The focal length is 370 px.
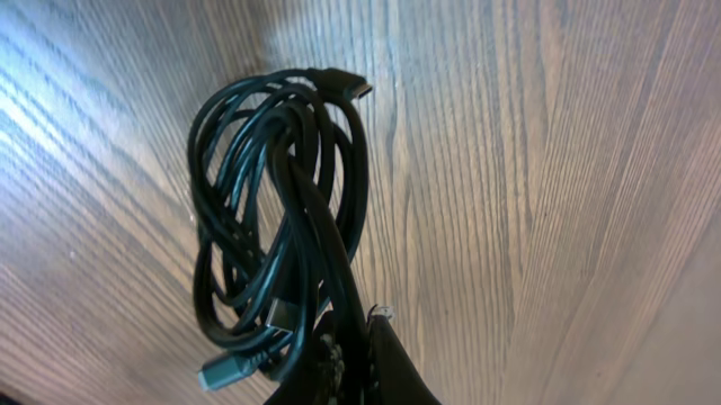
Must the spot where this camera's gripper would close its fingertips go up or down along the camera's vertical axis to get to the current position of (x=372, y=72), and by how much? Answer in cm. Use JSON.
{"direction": "up", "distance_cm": 11.6}

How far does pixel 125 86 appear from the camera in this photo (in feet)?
0.657

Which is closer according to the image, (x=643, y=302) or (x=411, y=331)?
(x=411, y=331)

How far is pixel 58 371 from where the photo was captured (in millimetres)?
305

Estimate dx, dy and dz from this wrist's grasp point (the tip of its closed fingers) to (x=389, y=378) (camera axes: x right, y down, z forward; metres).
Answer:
(0.006, -0.004, -0.033)

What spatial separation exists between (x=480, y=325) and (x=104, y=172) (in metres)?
0.403

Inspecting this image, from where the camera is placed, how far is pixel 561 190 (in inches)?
13.31

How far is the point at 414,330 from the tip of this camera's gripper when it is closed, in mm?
331

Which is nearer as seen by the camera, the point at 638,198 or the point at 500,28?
the point at 500,28

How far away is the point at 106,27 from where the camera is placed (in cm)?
18.4

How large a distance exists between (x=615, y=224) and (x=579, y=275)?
2.94 inches

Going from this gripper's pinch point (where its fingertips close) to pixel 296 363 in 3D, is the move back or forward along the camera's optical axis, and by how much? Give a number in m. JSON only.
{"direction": "back", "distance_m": 0.029}

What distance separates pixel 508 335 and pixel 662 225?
0.220 m

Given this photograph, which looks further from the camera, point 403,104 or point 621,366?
point 621,366

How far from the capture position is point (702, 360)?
0.563 metres

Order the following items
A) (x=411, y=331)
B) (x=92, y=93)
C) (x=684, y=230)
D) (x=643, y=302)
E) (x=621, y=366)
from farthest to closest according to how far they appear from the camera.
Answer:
(x=621, y=366), (x=643, y=302), (x=684, y=230), (x=411, y=331), (x=92, y=93)

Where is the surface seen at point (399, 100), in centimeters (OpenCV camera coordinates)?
(2.5, -6.9, 24.6)

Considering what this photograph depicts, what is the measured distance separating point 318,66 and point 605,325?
55.1cm

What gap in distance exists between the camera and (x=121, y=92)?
20.1 cm

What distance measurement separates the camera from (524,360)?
0.520 metres

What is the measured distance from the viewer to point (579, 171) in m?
0.330

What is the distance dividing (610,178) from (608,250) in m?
0.114

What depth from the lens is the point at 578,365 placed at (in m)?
0.582

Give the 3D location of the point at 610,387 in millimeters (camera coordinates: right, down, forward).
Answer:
(467, 348, 682)

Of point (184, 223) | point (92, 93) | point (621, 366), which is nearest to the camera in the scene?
point (92, 93)

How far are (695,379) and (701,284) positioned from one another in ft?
0.718

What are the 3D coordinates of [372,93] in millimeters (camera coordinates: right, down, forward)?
(7, -71, 238)
